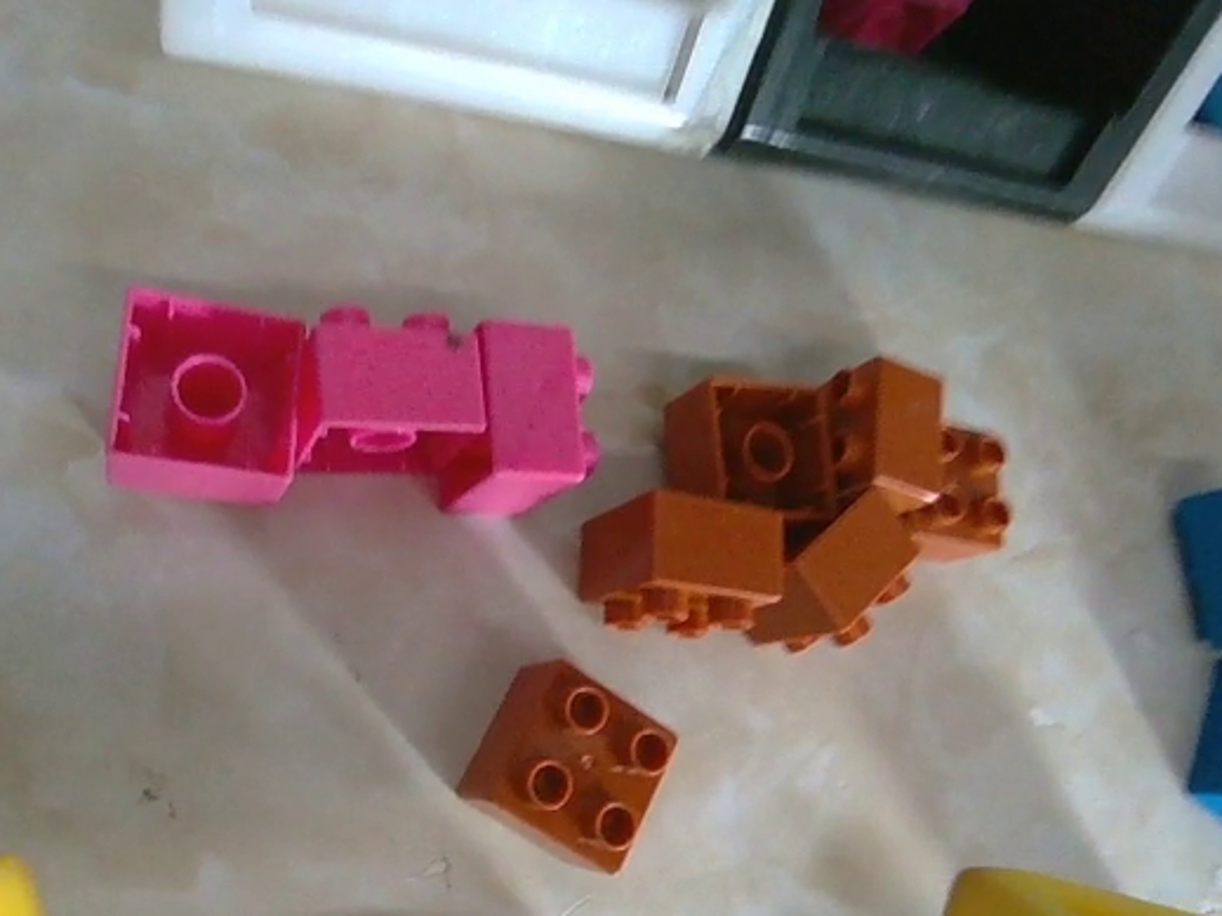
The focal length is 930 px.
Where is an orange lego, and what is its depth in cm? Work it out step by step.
Position in the image: (570, 764)
Edges: (492, 720), (648, 803)
Apparent span = √((648 - 492)² + (803 - 720)²) = 177 px
True span ≈ 3.5 cm
Distance from the camera = focal length × true span / apparent span = 930 × 3.5 / 177 = 18.4 cm
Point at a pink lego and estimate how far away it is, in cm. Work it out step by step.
Position in the image: (203, 399)
Edges: (194, 494), (221, 308)
Apparent span = √((221 - 194)² + (494 - 308)²) = 188 px
True span ≈ 3.4 cm
Distance from the camera = focal length × true span / apparent span = 930 × 3.4 / 188 = 16.8 cm
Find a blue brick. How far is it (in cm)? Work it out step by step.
Position in the image: (1213, 523)
Edges: (1212, 493), (1212, 644)
Apparent span = 644 - 493 = 151 px
True span ≈ 4.6 cm
Distance from the camera = focal length × true span / apparent span = 930 × 4.6 / 151 = 28.3 cm
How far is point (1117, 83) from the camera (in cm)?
23.6
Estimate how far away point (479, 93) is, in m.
0.189
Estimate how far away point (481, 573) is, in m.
0.202
